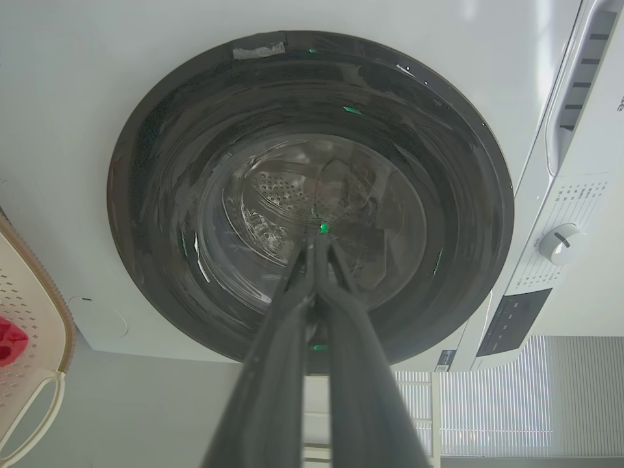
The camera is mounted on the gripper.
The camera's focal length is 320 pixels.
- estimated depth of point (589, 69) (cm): 29.5
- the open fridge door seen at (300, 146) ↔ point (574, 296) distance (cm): Not in view.
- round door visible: Yes.
